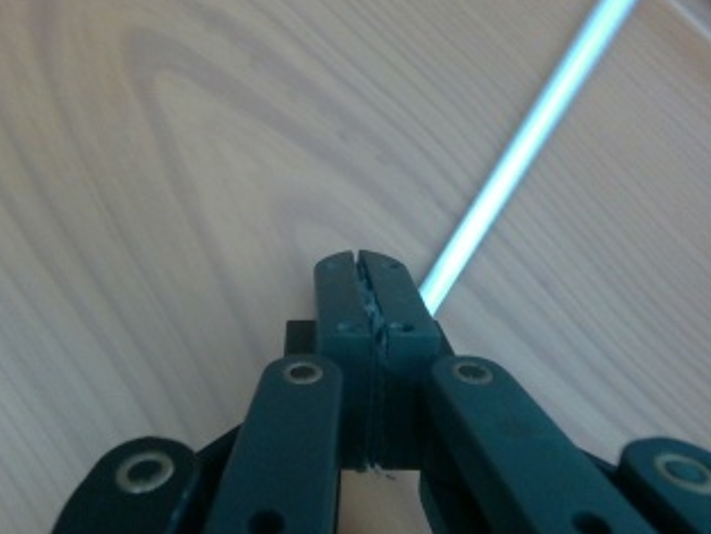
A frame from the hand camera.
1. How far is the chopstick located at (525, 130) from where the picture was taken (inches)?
Depth: 4.9 in.
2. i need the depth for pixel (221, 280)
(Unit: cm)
11.6 cm.
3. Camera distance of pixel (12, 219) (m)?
I'd estimate 0.118 m.
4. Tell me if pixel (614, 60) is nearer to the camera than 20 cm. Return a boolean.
true
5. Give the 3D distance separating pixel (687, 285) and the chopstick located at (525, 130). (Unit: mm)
Best guess: 51 mm.
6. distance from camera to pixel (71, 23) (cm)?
I'd estimate 12.7 cm.
